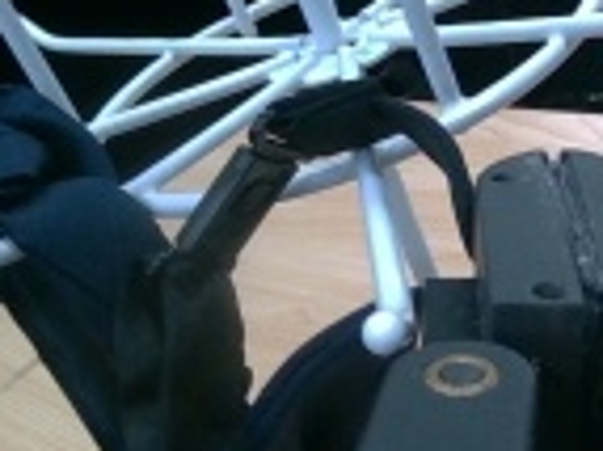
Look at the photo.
Where in the image do you see a strap, and how far from the camera (in millimetres)? Answer "NOT_FOUND" if you can't see it.
(78, 229), 129 mm
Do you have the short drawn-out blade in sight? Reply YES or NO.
NO
nearer the camera? the point at (347, 52) or the point at (571, 263)
the point at (571, 263)
